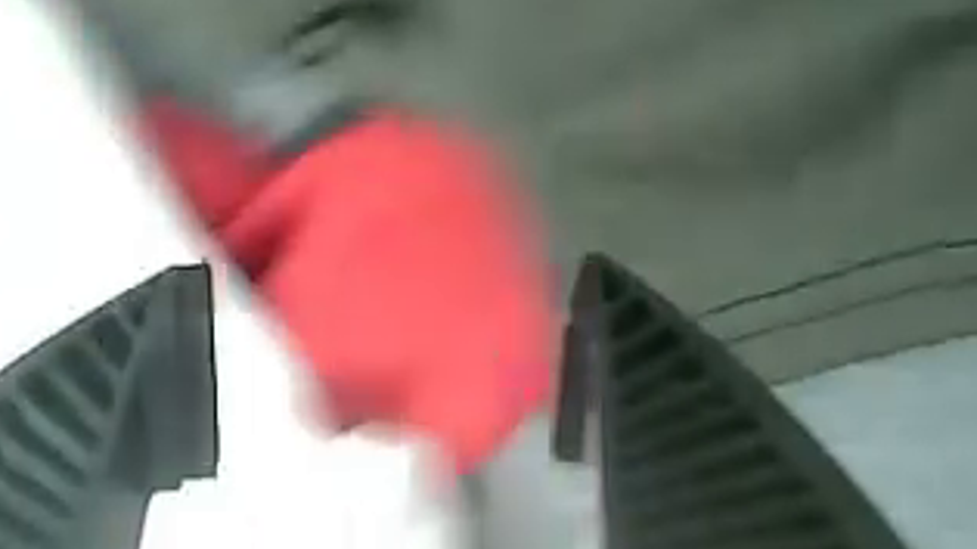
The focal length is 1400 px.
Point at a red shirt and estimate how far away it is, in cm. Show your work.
Pixel: (383, 252)
Endpoints: (270, 315), (492, 162)
Size in the image = sqrt((492 - 270)^2 + (315 - 162)^2) = 270 px
Actual size ≈ 5.0 cm
Distance from the camera = focal length * actual size / size in the image = 1400 * 5.0 / 270 = 25.9 cm
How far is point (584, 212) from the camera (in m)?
0.26
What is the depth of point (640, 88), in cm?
27.1
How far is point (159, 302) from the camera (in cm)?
12.3
